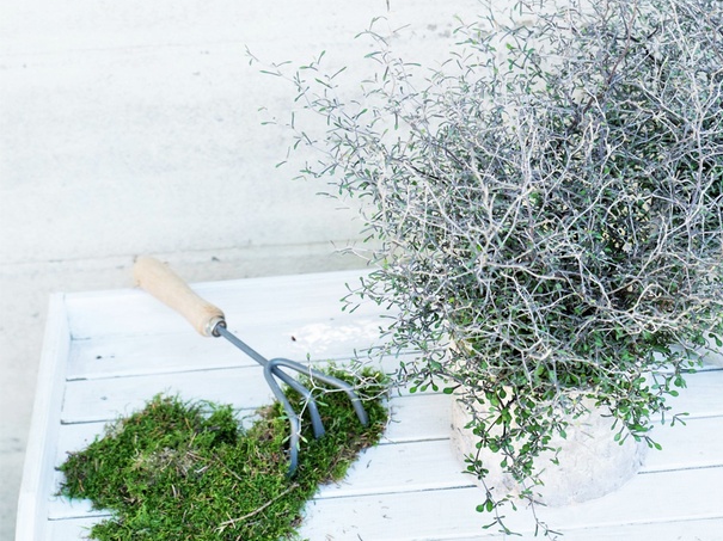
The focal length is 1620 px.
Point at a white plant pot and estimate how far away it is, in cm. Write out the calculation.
Location: (574, 460)
Edge pixels: (454, 450), (641, 465)
Size in the image = √((641 − 454)² + (465 − 450)²) = 188 px
Actual size ≈ 13.7 cm
Depth = focal length × actual size / size in the image = 1620 × 13.7 / 188 = 118.1 cm
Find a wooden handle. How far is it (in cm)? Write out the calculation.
Location: (177, 294)
Edge pixels: (135, 260), (215, 326)
Size in the image = √((215 − 135)² + (326 − 260)²) = 104 px
Actual size ≈ 8.4 cm
Depth = focal length × actual size / size in the image = 1620 × 8.4 / 104 = 130.8 cm
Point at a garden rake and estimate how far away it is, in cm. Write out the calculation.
Location: (218, 326)
Edge pixels: (136, 259), (366, 424)
Size in the image = √((366 − 136)² + (424 − 259)²) = 283 px
Actual size ≈ 22.7 cm
Depth = focal length × actual size / size in the image = 1620 × 22.7 / 283 = 129.9 cm
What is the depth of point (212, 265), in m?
1.499
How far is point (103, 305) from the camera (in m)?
1.359
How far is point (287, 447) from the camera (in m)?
1.242
